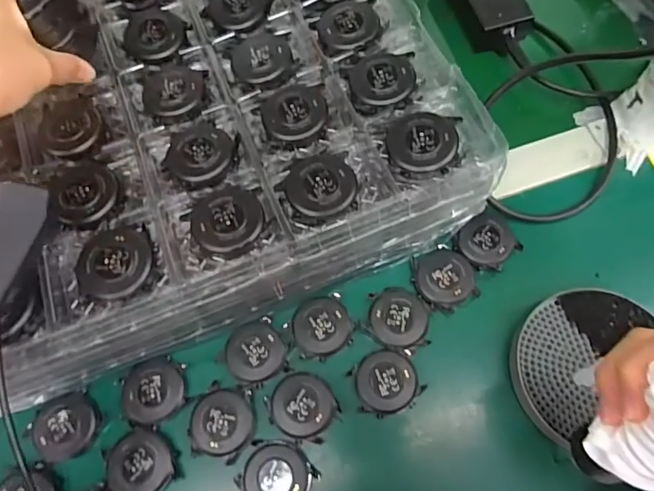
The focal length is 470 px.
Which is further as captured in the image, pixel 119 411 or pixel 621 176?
pixel 621 176

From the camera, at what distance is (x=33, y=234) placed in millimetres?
250

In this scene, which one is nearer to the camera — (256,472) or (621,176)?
(256,472)

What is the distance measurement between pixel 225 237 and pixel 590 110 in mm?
356

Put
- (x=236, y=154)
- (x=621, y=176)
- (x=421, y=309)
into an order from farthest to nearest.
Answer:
1. (x=621, y=176)
2. (x=421, y=309)
3. (x=236, y=154)

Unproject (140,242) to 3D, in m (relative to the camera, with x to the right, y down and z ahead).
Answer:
(-0.112, -0.002, 0.285)

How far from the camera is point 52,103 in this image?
1.116 ft

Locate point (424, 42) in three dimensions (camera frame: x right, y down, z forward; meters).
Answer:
(0.069, -0.143, 0.336)

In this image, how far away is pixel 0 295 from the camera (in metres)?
0.242

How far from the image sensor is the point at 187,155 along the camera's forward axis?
1.025ft

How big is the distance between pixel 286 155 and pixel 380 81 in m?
0.082

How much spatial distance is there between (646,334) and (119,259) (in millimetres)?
288

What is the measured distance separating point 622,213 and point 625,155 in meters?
0.055

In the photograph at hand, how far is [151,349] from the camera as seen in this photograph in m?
0.326

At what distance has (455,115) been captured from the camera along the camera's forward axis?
1.054ft

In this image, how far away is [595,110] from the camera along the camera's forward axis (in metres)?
0.431

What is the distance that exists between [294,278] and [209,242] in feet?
0.230

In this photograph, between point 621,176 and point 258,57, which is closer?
point 258,57

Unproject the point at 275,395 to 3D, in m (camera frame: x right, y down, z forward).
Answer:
(-0.037, 0.107, 0.340)

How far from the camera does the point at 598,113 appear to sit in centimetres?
42.7

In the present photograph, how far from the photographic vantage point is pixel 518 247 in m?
0.374

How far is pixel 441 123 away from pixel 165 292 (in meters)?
0.203

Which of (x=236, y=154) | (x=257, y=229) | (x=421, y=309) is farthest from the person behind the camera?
(x=421, y=309)
